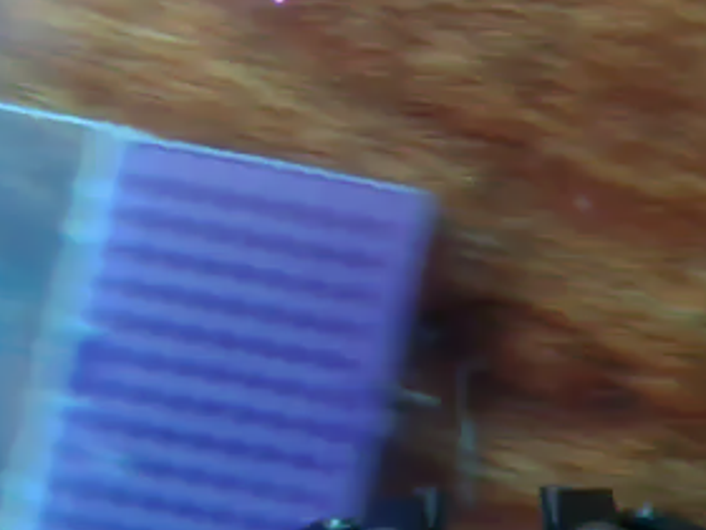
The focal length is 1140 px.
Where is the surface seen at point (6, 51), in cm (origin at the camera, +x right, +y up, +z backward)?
(-10.4, 6.5, -35.9)

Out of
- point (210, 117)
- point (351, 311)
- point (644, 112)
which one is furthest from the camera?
point (210, 117)

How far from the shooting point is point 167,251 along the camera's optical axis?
1.022 feet

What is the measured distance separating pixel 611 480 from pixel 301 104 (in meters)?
0.148

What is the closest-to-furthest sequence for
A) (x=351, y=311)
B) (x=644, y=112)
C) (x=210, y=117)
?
(x=351, y=311) → (x=644, y=112) → (x=210, y=117)

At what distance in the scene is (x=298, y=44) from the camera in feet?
1.131

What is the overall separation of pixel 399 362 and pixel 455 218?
0.047m

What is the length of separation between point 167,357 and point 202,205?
0.042 metres

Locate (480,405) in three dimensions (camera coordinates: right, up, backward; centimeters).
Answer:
(3.9, -4.3, -34.7)

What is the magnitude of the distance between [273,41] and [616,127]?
106mm

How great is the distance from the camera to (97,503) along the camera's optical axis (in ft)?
1.056

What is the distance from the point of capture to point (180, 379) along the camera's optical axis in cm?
31.5

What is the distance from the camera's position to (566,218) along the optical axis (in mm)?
337

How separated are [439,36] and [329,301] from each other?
8.9 centimetres

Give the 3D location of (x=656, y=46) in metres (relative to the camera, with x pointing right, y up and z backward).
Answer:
(0.090, 0.065, -0.327)

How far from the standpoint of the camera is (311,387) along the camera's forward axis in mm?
311

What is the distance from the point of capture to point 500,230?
34.1 cm

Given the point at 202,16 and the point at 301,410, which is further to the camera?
the point at 202,16

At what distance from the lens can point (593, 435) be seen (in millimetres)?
343

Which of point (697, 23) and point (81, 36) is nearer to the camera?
point (697, 23)

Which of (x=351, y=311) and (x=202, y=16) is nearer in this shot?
(x=351, y=311)

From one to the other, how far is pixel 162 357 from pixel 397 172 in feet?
0.283

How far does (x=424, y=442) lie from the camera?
35.1 centimetres
